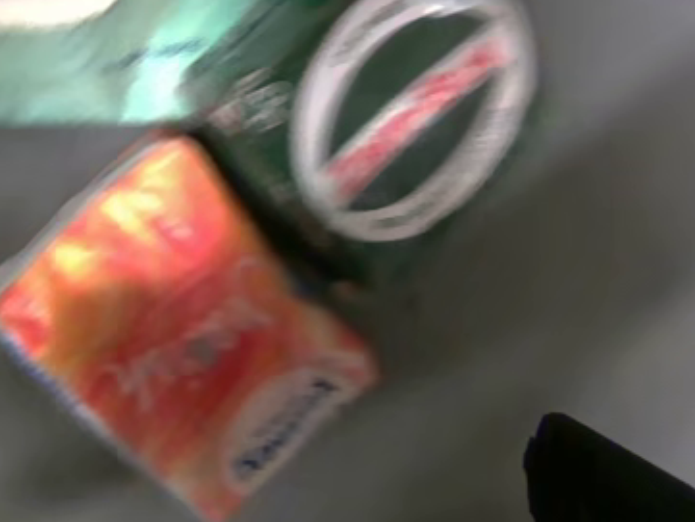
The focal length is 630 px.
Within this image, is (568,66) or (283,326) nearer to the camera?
(283,326)

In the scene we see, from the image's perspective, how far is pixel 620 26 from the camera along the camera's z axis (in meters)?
0.183

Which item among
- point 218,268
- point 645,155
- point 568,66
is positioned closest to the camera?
point 218,268

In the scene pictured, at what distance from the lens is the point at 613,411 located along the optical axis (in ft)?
0.742

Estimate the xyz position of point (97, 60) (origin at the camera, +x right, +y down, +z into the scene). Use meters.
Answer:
(-0.045, -0.036, 0.106)

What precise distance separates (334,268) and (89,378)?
5.6 cm

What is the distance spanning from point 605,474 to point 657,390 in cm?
16.7

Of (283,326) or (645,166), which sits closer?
(283,326)

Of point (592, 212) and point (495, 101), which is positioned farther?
point (592, 212)

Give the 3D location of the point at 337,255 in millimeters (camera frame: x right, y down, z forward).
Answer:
(-2, -1, 133)

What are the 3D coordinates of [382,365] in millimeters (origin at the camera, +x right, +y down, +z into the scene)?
(9, 29, 182)

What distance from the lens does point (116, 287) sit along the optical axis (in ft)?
0.386

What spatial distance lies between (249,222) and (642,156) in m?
0.132

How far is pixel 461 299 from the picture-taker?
0.187 meters

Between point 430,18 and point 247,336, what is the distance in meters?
0.072

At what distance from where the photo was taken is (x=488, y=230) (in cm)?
18.4

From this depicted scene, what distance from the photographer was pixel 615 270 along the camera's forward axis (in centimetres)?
20.9

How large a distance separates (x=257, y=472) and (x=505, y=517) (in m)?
0.112

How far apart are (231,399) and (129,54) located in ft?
0.239

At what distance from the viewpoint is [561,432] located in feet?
0.308

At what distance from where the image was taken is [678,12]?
190mm

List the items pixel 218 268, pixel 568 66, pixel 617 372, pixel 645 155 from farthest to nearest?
pixel 617 372 → pixel 645 155 → pixel 568 66 → pixel 218 268

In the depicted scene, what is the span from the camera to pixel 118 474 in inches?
6.12
